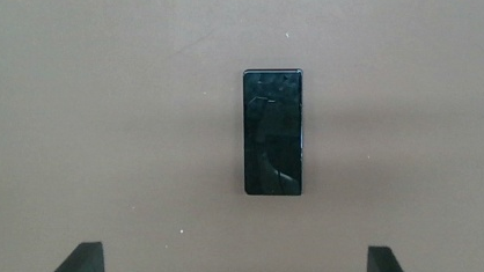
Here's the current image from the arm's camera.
Question: need width of the phone at (272, 92)
[a] 15.0 centimeters [b] 6.9 centimeters [c] 3.2 centimeters [d] 1.5 centimeters
Answer: b

